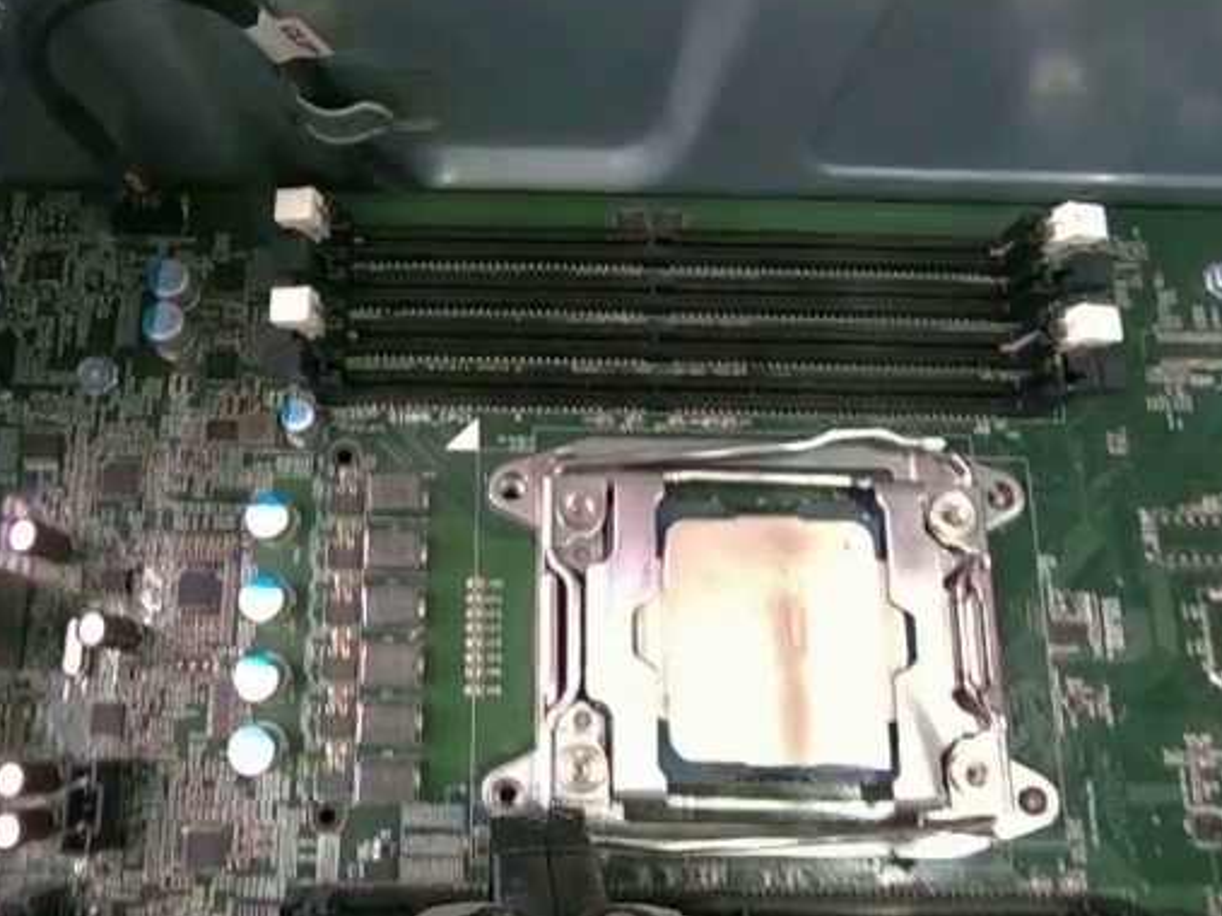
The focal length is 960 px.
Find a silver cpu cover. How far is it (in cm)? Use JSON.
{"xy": [770, 639], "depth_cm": 16.9}
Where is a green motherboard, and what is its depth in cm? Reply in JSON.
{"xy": [1129, 562], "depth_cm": 18.1}
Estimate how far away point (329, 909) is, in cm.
16.1
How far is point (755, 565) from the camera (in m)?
0.17
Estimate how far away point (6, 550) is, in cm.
17.8
